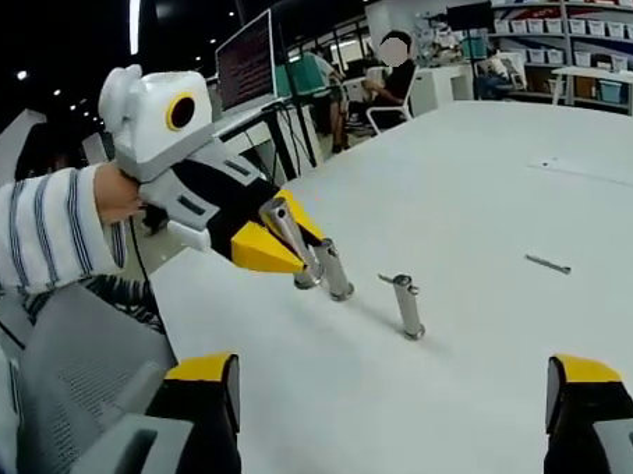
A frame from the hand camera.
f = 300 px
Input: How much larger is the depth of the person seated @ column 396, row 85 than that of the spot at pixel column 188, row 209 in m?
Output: 1.821 m
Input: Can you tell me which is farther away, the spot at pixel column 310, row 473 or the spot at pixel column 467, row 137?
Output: The spot at pixel column 467, row 137
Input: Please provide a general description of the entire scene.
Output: A hand-held gripper with yellow-tipped jaws reaches over a white table on which several metal pins stand upright and a thin metal piece lies flat. The wearer's striped sleeve is visible on the left, and the jaws of the gripper carrying the camera appear along the bottom edge. In the background are a monitor, a person sitting on a chair, and shelves holding rows of containers.
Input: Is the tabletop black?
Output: No, the tabletop is white.
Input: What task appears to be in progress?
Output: Handling metal pins with a gripper.
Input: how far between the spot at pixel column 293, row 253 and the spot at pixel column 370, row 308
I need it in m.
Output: 0.116 m
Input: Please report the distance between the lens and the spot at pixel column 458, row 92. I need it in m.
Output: 3.296 m
